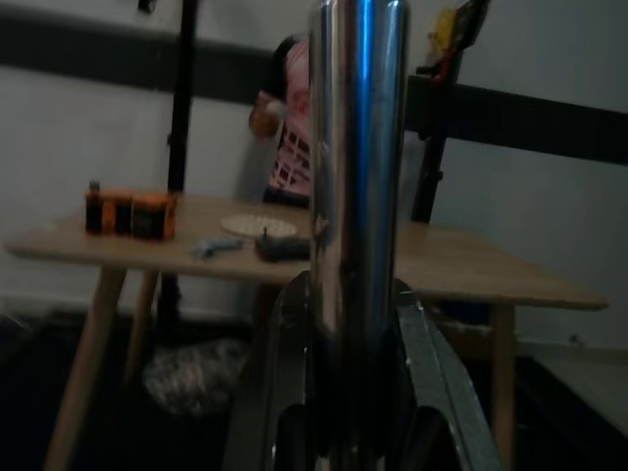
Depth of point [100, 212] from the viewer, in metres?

0.642 m, roughly.

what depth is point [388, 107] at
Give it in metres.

That's 0.067 m.

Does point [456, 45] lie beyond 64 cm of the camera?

Yes

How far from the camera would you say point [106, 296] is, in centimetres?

Around 68.3 cm.

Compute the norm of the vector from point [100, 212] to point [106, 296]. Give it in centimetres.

They're about 15.3 cm apart.

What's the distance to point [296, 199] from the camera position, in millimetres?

Its depth is about 1137 mm.

